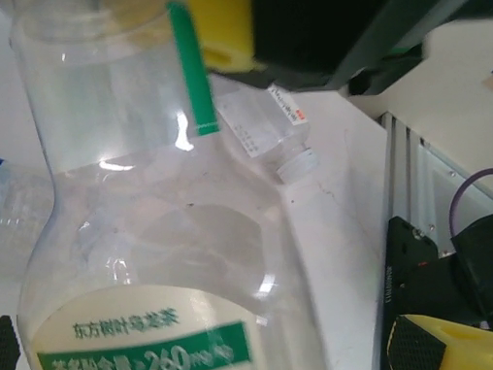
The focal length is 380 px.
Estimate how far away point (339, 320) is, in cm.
33.7
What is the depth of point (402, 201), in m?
0.475
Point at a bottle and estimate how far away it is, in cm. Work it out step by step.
Location: (270, 126)
Endpoints: (238, 139), (294, 101)
Size in pixels = √((294 − 238)² + (139 − 101)²) = 68 px
Real size ≈ 6.8 cm
Distance = focal length × real size ÷ size in pixels = 380 × 6.8 ÷ 68 = 38.0 cm
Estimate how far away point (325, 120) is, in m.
0.488
